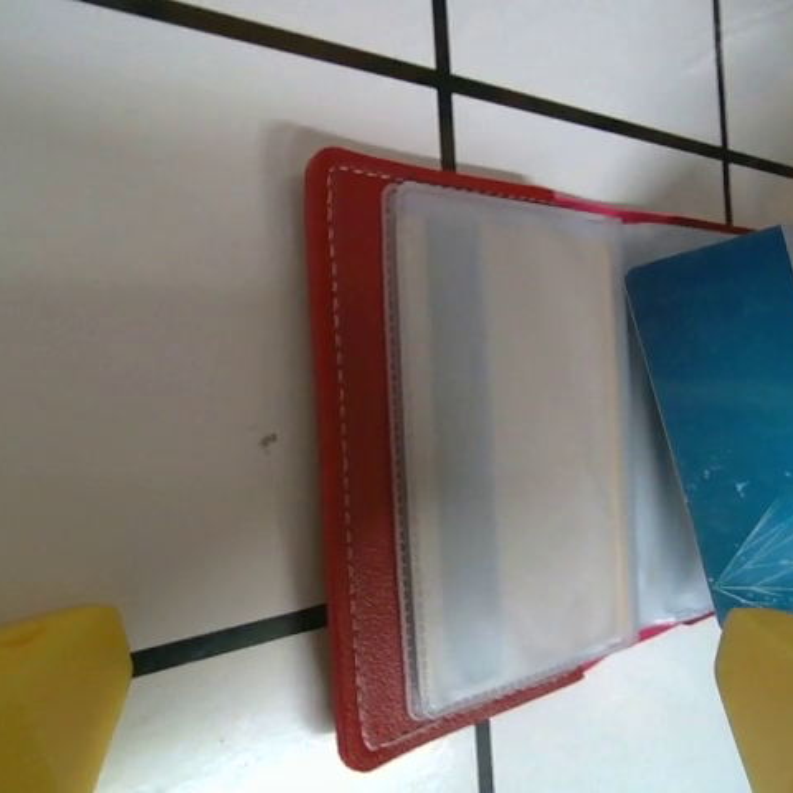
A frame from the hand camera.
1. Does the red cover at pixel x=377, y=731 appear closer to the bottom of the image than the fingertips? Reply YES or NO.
YES
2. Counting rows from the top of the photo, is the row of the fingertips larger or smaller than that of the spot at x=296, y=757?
Smaller
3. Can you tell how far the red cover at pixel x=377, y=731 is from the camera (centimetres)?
Approximately 10.9 centimeters
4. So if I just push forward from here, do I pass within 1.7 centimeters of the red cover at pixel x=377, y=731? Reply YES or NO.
NO
